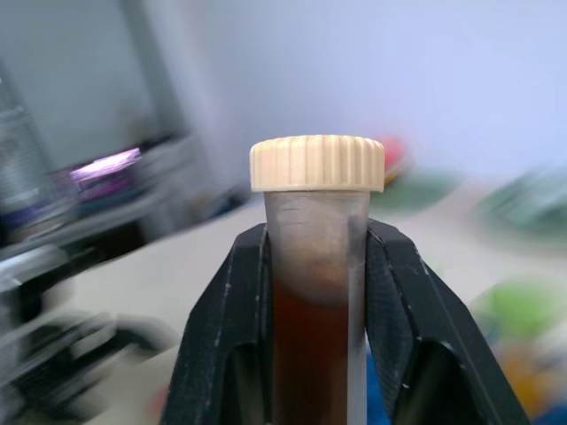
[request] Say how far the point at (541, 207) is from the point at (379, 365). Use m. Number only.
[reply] 0.485
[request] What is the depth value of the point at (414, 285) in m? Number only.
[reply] 0.065
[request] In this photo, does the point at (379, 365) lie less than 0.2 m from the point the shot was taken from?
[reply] Yes.
